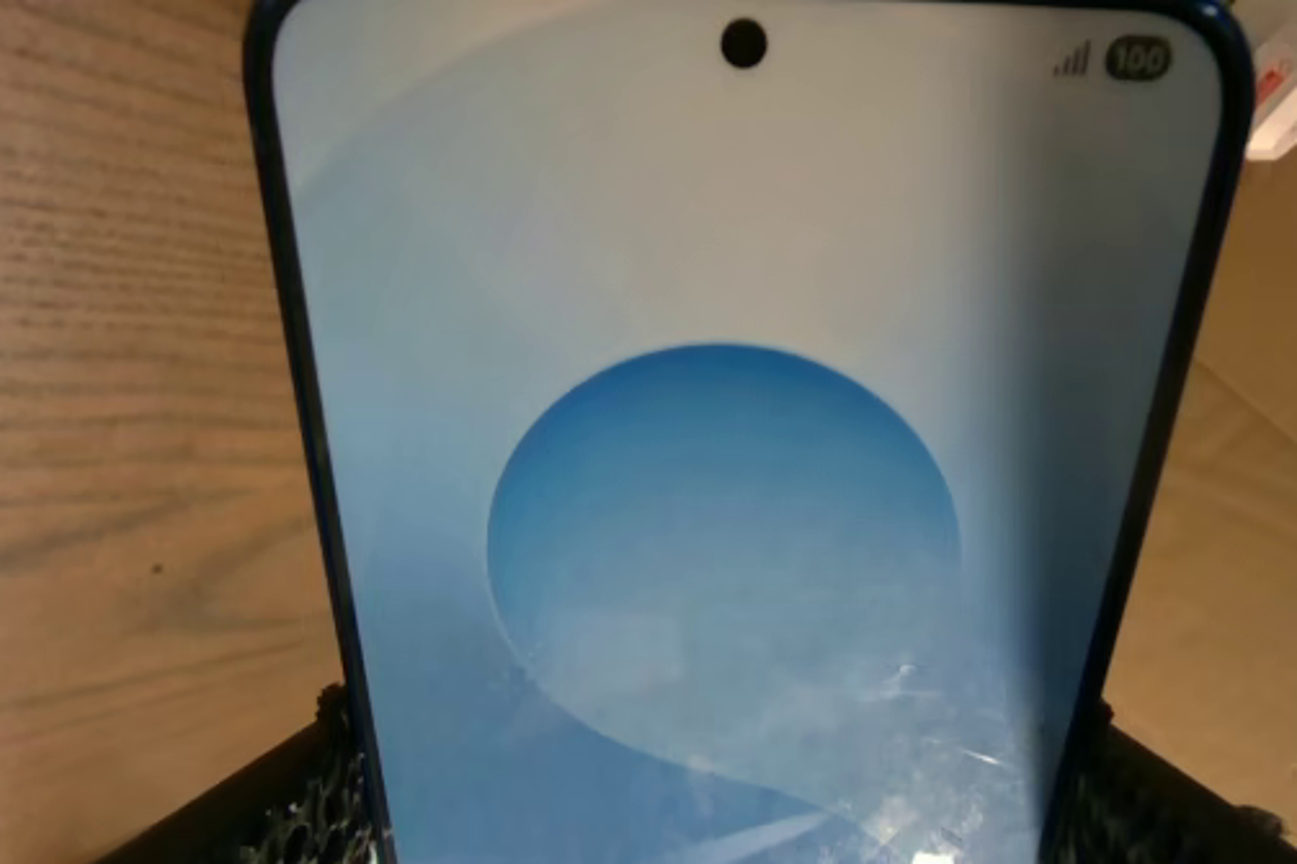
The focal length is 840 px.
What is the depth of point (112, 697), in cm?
22.0
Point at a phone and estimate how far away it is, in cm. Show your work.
Location: (746, 266)
Edge pixels: (310, 464), (1159, 464)
Apparent size = 1159 - 310 = 849 px
True size ~ 7.6 cm
Depth = focal length * true size / apparent size = 840 * 7.6 / 849 = 7.5 cm
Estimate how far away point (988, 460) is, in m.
0.074
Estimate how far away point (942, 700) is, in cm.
8.2
